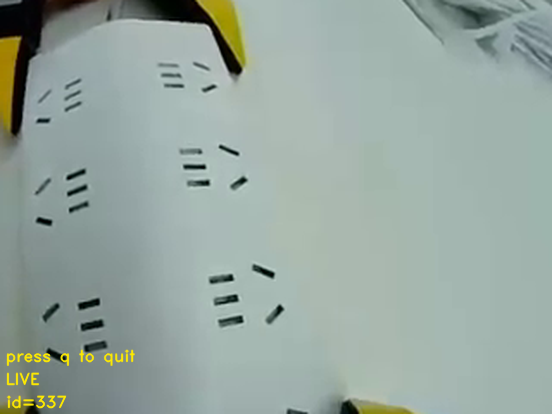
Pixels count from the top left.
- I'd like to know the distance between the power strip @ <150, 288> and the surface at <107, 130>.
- 2.4 inches.
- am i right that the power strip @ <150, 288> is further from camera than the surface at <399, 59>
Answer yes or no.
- No.
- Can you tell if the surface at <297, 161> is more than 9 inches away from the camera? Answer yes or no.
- No.
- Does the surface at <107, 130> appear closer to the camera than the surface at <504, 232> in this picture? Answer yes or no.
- Yes.
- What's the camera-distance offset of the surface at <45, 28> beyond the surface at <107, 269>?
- 3.1 inches.
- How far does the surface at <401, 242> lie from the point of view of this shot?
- 6.4 inches.
